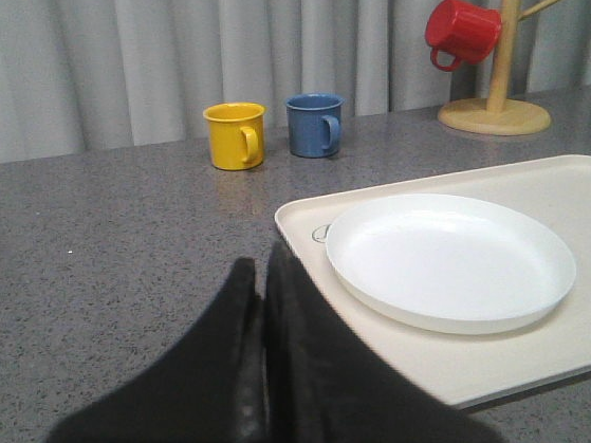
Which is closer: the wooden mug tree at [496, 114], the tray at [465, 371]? tray
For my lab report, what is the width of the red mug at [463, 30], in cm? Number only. 9.3
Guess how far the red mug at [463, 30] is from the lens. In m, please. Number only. 0.671
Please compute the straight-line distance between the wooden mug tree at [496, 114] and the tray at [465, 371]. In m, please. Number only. 0.531
